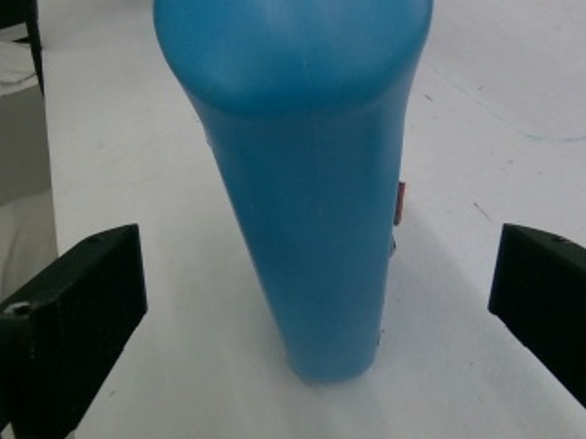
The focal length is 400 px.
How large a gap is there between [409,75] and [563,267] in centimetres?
4.9

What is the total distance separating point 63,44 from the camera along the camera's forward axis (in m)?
0.414

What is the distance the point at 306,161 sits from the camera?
0.236ft

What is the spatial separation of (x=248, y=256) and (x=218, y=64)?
174 mm

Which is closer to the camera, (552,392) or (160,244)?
(552,392)

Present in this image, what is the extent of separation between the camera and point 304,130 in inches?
2.60

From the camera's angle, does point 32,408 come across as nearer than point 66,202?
Yes

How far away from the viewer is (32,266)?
1.400 ft

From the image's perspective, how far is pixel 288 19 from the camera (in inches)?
2.30

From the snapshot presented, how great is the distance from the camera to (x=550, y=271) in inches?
3.25

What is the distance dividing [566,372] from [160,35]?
10.0 cm

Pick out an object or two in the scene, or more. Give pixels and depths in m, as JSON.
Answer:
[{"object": "blue bottle", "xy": [310, 183], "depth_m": 0.077}]

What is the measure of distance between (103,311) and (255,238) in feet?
0.123

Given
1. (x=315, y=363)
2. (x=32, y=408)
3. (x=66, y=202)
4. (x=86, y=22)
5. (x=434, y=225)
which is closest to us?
(x=32, y=408)

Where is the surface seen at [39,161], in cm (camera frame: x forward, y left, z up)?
(129.4, 84.5, 19.3)

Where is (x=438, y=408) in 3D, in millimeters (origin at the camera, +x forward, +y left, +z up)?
(172, -62, -81)

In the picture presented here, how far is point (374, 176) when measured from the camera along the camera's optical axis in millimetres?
81

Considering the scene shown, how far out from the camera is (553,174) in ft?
0.793
